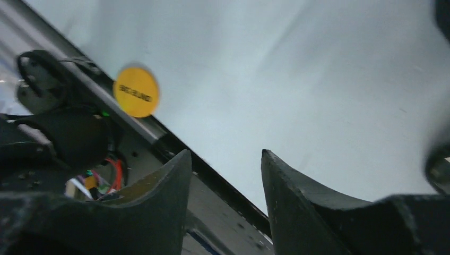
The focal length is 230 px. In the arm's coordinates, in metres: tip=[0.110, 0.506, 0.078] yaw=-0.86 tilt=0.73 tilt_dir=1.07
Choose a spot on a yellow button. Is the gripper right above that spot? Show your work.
Yellow button: pixel (135, 87)
Going straight down, the gripper lands at: (246, 133)
Error right in the picture ≈ -0.109 m
Error up in the picture ≈ 0.041 m
Picture right, in the arm's axes = (cos(yaw), sin(yaw)) = (cos(-0.86), sin(-0.86)) = (0.652, -0.758)
Picture up, in the arm's axes = (-sin(yaw), cos(yaw)) = (0.758, 0.652)
Move = error right × picture right + error up × picture up = -0.109 × (0.652, -0.758) + 0.041 × (0.758, 0.652) = (-0.040, 0.109) m
Target = tip + move = (0.110, 0.506) + (-0.040, 0.109) = (0.070, 0.615) m
Distance to move = √((-0.040)² + 0.109²) = 0.116 m
Lined up (within 0.02 m)? 0.116 ≥ 0.02, so no
